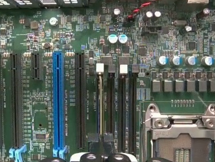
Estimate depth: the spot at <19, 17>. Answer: ~20.3 centimetres
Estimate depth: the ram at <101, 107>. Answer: ~20.8 centimetres
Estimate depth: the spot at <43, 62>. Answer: ~20.8 centimetres
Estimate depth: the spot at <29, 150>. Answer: ~21.4 centimetres
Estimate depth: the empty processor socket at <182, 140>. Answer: ~21.6 centimetres
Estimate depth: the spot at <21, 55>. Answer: ~20.6 centimetres
